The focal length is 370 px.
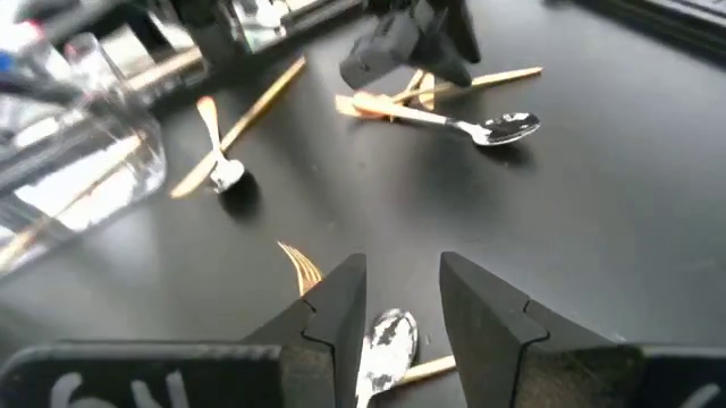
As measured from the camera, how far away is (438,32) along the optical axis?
0.264m

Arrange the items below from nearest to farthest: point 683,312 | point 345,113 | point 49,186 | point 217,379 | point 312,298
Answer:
1. point 217,379
2. point 312,298
3. point 683,312
4. point 345,113
5. point 49,186

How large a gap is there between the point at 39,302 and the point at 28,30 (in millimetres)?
584

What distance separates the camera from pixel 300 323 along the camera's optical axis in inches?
2.52

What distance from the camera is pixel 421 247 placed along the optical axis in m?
0.257

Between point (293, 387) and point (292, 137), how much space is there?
0.350 meters

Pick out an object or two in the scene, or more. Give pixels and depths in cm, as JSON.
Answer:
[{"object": "spoon bowl", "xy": [387, 341], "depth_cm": 21.6}]

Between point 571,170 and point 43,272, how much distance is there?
481mm

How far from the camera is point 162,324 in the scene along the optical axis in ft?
0.915

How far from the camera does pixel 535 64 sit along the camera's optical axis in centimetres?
34.0

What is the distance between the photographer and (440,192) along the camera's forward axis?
0.282 m

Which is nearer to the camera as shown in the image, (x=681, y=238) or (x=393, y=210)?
(x=681, y=238)

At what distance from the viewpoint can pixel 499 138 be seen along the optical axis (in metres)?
0.290

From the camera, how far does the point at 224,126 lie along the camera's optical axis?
0.413 metres

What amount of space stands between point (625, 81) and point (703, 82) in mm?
49

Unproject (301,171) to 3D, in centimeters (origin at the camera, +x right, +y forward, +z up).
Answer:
(-6.1, 33.8, 3.1)

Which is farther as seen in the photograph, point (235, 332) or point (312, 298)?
point (235, 332)

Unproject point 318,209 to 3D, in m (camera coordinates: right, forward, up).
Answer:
(-0.041, 0.306, -0.003)
